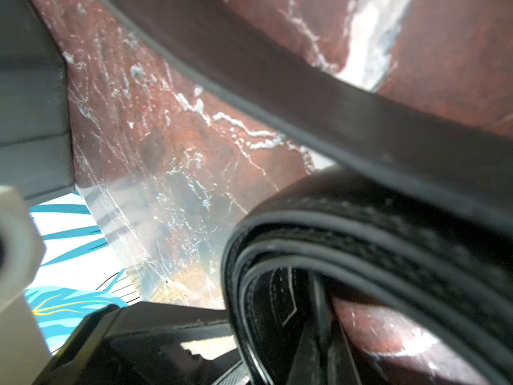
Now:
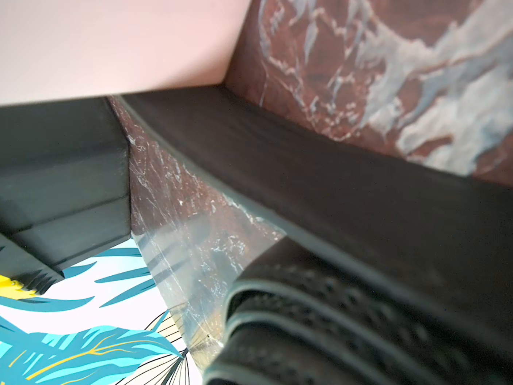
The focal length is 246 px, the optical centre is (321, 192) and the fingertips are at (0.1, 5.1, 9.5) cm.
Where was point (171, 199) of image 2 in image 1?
[120, 124]
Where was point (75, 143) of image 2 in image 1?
out of view
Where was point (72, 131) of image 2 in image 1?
out of view
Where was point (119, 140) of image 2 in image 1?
[53, 57]
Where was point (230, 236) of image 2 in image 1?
[186, 149]
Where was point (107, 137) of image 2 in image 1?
[37, 50]
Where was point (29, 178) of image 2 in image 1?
out of view
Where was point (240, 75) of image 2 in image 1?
out of view
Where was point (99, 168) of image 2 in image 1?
[28, 89]
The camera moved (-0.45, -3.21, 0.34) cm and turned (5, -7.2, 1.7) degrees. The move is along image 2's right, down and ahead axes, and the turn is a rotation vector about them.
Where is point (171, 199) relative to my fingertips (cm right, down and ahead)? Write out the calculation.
In image 1: (120, 124)
Lens distortion: small, but non-square pixels can throw off triangulation
Depth ≈ 20.4 cm
Right of the camera = (x − centre x) × depth ÷ focal length = (171 − 321) × 20.4 ÷ 246 = -12.4 cm
Down from the camera = (y − centre y) × depth ÷ focal length = (199 − 192) × 20.4 ÷ 246 = 0.6 cm
Offset = (right, down, depth) − fingertips = (-12.4, 0.6, 20.4) − (0.1, 5.1, 9.5) = (-12.5, -4.5, 10.9) cm
Would closing now pinch that exact spot? no
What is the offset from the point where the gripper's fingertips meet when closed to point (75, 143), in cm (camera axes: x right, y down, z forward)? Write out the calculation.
In image 1: out of view, so can't triangulate
Depth ≈ 20.6 cm
Right of the camera ≈ -20.6 cm
Down from the camera ≈ -3.8 cm
Offset = (right, down, depth) − fingertips = (-20.6, -3.8, 20.6) − (0.1, 5.1, 9.5) = (-20.7, -8.9, 11.1) cm
Would closing now pinch that exact spot? no
